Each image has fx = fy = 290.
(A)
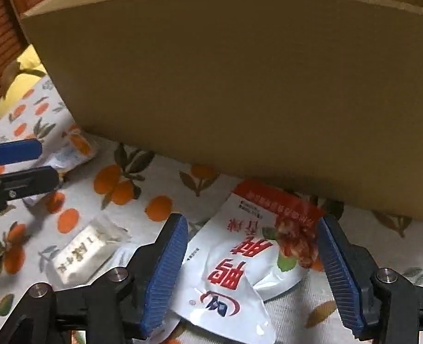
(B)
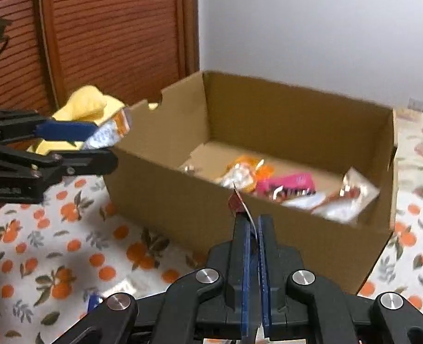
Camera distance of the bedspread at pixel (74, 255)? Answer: Close to 31.4 centimetres.
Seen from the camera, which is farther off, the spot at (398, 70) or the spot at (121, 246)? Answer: The spot at (398, 70) is the more distant one.
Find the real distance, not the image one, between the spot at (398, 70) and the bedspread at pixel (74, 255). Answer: Approximately 215.3 centimetres.
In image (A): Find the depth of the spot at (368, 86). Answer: Maybe 8.9 centimetres.
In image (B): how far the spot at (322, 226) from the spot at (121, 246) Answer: About 23.9 centimetres apart.
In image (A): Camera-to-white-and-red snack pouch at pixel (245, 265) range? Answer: 13.4 centimetres.
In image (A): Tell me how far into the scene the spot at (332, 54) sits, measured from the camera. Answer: Looks like 8.6 centimetres.
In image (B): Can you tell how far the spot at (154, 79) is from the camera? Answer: Roughly 122.3 centimetres.
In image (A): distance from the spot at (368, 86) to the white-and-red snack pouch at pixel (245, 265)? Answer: I'd say 9.8 centimetres.
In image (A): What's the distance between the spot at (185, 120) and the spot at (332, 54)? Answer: Close to 9.4 centimetres.
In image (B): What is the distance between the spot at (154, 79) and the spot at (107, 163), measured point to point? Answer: 111.6 centimetres or so.
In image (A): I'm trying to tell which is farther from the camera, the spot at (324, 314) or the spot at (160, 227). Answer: That would be the spot at (160, 227).
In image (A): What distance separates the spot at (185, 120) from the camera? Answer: About 16.0 centimetres.
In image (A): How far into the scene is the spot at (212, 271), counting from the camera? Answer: 14.0 centimetres, roughly.
